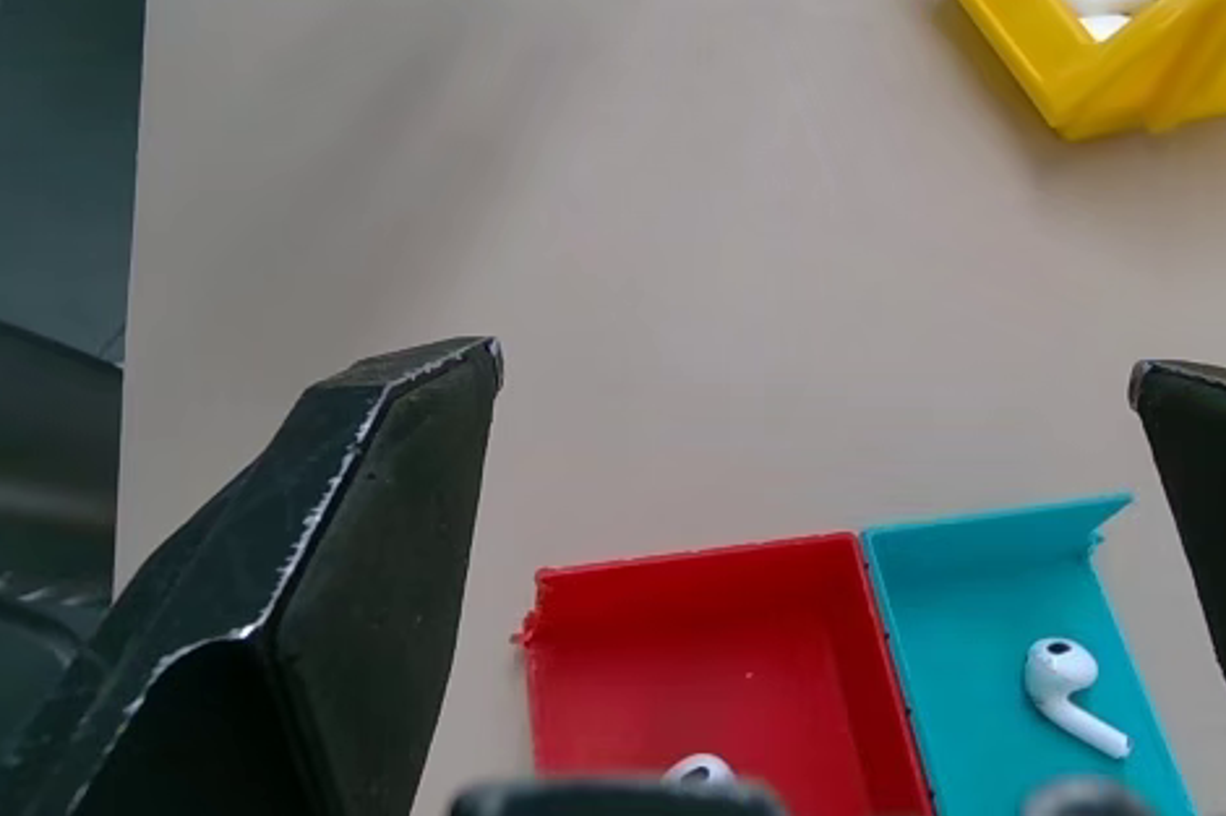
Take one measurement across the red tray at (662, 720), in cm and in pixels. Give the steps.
True span: about 7.8 cm
Endpoints: (532, 736), (899, 691)
Span in the image = sqrt((899 - 532)^2 + (736 - 691)^2) = 370 px
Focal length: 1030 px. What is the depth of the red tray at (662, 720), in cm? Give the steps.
Depth = focal length * true span / span in the image = 1030 * 7.8 / 370 = 21.7 cm
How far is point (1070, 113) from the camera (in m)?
0.350
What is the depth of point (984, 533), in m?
0.243
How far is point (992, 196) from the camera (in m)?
0.347
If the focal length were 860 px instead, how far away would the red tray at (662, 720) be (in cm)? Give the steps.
Depth = focal length * true span / span in the image = 860 * 7.8 / 370 = 18.1 cm
